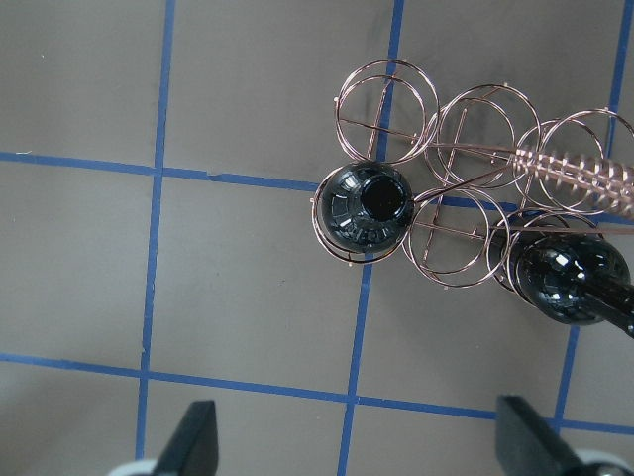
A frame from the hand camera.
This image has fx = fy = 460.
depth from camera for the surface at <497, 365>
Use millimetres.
518 millimetres
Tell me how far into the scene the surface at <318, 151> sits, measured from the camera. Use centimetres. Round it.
50 centimetres
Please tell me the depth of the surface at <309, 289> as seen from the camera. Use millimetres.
518 millimetres
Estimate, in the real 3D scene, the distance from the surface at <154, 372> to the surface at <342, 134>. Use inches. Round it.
14 inches
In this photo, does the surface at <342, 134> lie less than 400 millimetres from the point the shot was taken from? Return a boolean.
false
